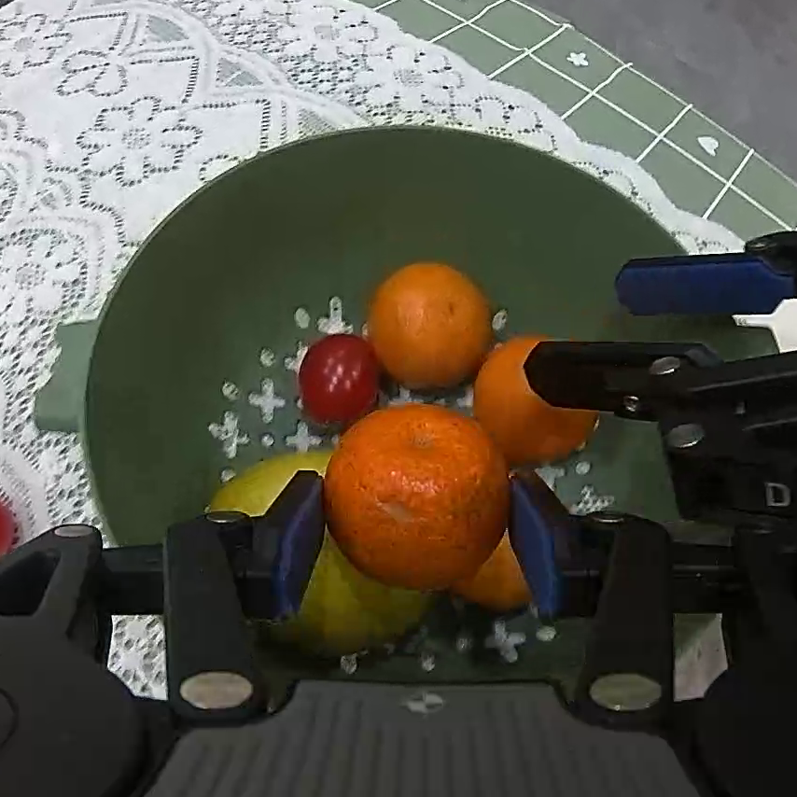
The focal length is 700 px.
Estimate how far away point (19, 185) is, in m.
0.301
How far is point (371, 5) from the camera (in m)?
0.422
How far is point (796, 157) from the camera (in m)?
1.101
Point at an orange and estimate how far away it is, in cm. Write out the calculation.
Position in the image: (417, 481)
Opposite edges: (416, 404), (416, 589)
Apparent span = 589 - 404 = 185 px
Actual span ~ 3.9 cm
Depth = focal length * actual span / apparent span = 700 * 3.9 / 185 = 14.8 cm
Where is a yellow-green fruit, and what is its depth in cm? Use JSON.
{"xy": [350, 611], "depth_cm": 18.0}
